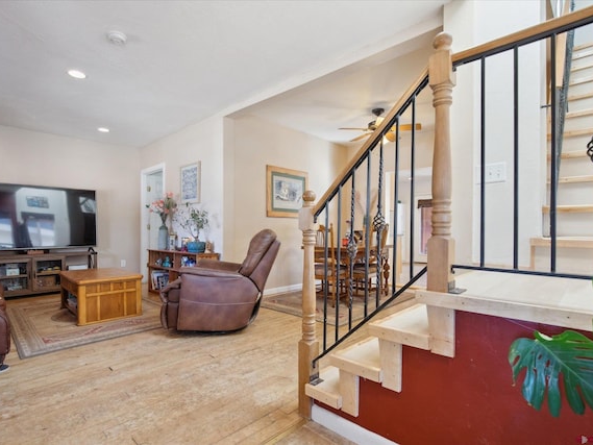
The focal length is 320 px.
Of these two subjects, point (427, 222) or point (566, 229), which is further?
point (427, 222)

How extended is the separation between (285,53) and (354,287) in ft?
10.4

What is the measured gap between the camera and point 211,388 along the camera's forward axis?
6.42 feet

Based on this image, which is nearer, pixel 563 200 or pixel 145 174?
pixel 563 200

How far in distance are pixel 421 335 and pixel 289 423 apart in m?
0.87

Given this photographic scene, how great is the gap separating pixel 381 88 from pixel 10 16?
3441 mm

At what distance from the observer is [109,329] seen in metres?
3.01

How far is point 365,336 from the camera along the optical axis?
2839 mm

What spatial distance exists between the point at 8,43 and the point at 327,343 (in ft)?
12.1

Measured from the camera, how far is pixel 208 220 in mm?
4411

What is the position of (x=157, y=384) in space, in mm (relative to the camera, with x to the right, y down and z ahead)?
(-893, 1037, 2004)

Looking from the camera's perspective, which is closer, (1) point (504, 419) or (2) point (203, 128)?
(1) point (504, 419)

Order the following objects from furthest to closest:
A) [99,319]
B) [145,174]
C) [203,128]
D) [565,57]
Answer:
[145,174] > [203,128] > [99,319] > [565,57]

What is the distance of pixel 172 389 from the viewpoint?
194 centimetres

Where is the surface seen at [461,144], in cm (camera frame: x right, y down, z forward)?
(113, -54, 223)

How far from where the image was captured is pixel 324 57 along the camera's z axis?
9.84 feet

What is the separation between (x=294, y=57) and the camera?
9.79 ft

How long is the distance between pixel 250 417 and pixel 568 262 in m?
2.07

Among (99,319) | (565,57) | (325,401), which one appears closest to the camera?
(325,401)

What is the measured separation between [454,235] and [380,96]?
239 cm

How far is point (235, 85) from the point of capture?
355 cm

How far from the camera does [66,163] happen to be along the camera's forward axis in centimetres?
521

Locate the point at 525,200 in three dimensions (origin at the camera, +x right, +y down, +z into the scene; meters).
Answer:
(1.51, -0.15, 2.15)
